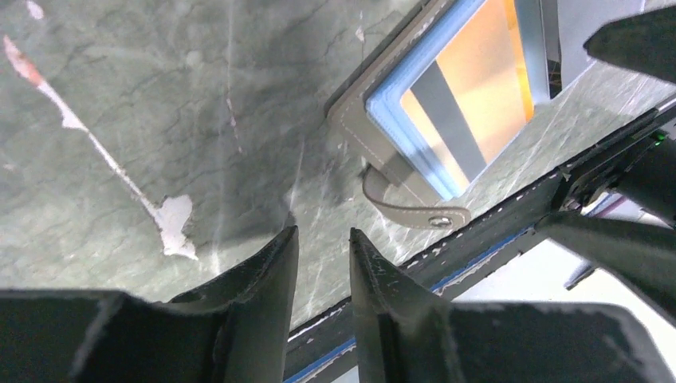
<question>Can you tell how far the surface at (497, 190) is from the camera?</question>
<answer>241 mm.</answer>
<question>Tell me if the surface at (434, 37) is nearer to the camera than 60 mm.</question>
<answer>No.</answer>
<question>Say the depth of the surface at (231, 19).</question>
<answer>89 mm.</answer>
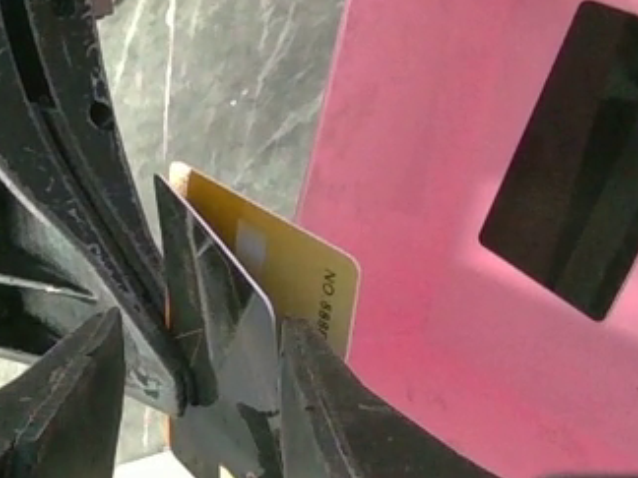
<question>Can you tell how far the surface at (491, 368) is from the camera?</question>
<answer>295 mm.</answer>
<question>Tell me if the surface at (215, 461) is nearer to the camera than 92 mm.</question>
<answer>No.</answer>
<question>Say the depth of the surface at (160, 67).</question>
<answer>493 mm.</answer>
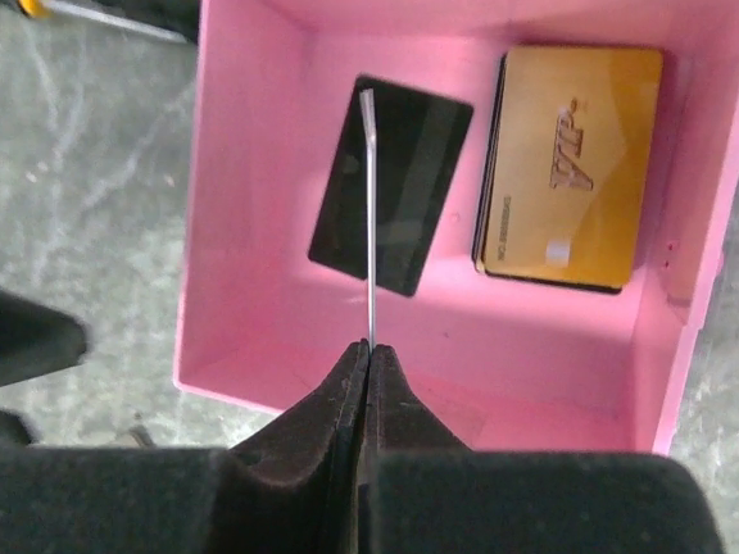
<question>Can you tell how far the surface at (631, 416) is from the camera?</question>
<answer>193 mm.</answer>
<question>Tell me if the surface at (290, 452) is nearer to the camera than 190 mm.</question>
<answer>Yes.</answer>
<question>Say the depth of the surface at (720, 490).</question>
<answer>216 mm.</answer>
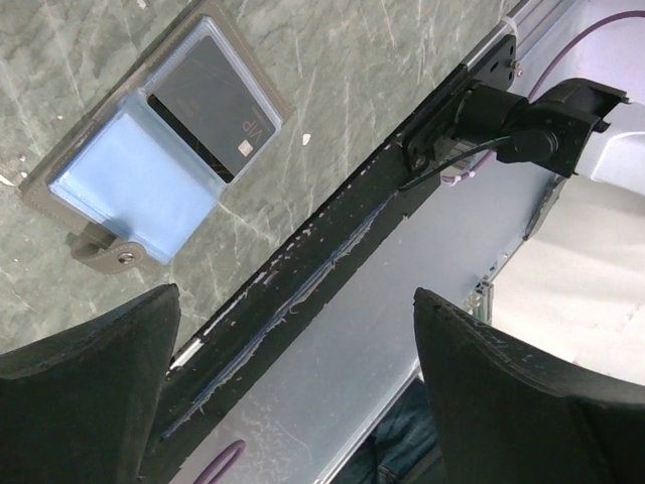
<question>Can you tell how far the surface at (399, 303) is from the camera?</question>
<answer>644 mm.</answer>
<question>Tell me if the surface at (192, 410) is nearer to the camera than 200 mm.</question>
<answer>No.</answer>
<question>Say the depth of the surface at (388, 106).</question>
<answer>416 mm.</answer>
